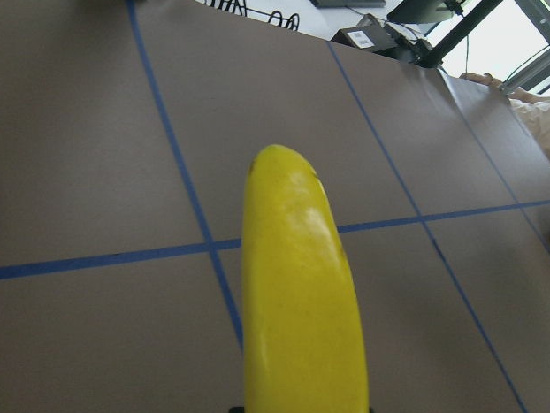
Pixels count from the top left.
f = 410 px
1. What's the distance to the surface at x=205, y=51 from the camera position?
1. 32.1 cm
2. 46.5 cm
2
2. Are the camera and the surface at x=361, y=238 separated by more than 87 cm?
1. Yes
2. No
2
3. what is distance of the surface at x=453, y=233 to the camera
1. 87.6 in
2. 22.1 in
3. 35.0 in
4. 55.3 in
2
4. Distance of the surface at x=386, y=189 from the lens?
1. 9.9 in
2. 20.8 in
2
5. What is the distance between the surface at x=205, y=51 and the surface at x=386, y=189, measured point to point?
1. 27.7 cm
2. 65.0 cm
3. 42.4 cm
1
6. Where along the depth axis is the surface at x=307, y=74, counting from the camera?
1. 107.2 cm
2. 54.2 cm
2
